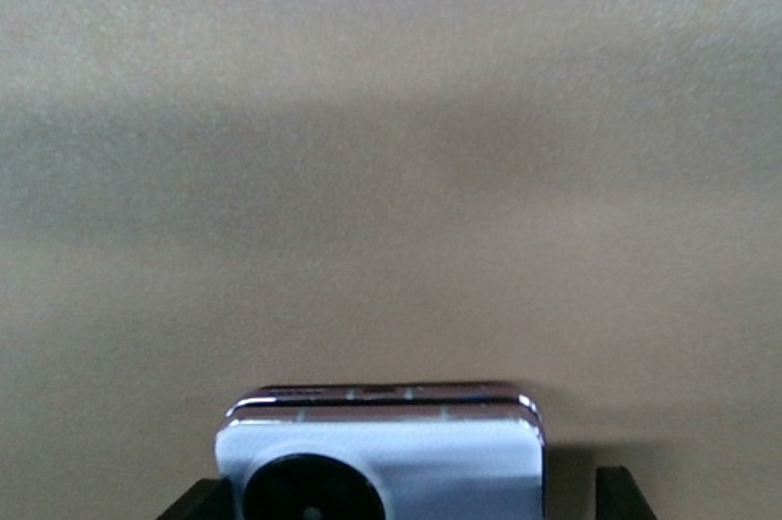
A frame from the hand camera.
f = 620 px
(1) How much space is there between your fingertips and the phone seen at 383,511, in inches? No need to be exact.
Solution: The gap is 1 in.
